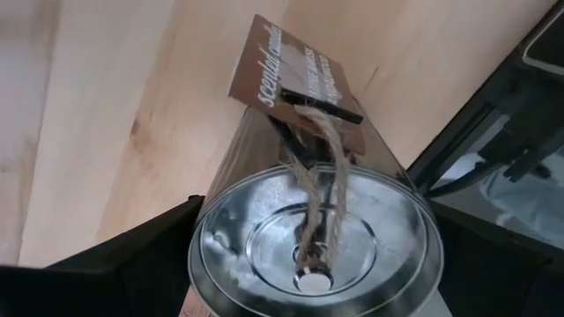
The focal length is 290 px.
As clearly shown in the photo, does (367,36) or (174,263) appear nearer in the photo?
(174,263)

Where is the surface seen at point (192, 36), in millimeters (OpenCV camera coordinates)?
(-44, -60, 137)

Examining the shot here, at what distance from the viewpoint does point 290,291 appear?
9.7 cm

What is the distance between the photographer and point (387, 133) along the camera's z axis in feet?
0.518

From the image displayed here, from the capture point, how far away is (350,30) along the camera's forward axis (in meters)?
0.134

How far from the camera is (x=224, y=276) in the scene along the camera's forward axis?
0.091m

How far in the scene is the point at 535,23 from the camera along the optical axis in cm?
13.0

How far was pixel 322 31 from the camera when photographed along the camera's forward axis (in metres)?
0.135

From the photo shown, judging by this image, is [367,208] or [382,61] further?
[382,61]

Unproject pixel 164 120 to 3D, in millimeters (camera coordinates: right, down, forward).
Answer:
(-66, -23, 158)

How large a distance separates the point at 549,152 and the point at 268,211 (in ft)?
0.401

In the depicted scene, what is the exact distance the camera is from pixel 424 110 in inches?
5.96

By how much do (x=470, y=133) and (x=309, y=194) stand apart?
12.4 cm

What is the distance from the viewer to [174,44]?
0.139m

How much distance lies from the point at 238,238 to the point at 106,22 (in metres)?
0.125

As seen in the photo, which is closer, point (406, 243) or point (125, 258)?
point (125, 258)

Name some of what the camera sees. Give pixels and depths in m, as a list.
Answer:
- silver holder (312,238): 0.081 m

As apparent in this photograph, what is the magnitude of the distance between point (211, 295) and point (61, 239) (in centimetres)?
17.8
